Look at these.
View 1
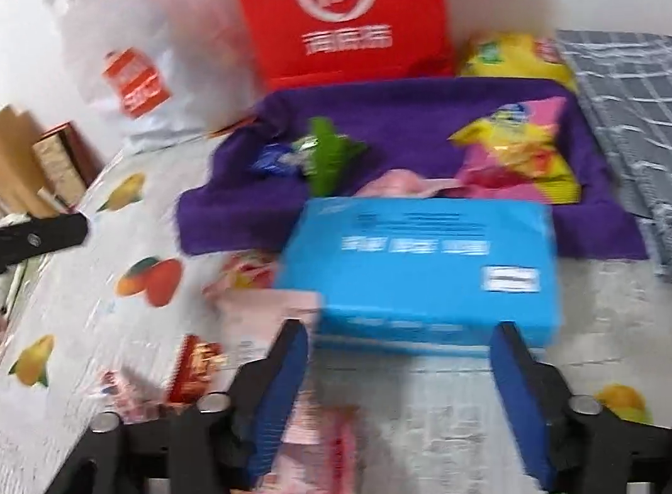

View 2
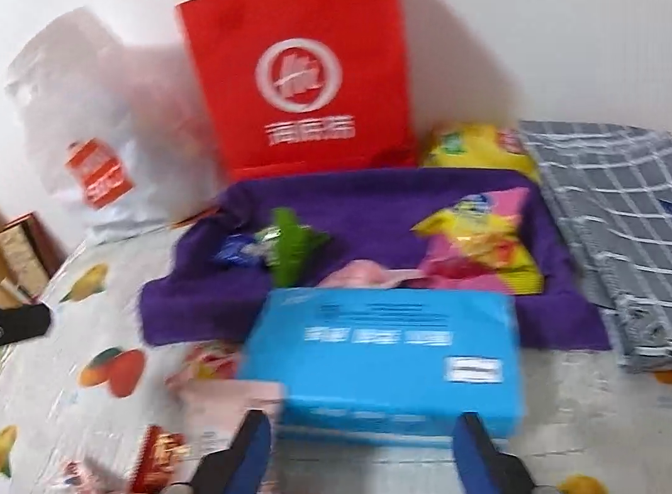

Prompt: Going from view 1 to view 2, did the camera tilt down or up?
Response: up

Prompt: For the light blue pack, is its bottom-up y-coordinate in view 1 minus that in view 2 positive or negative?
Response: positive

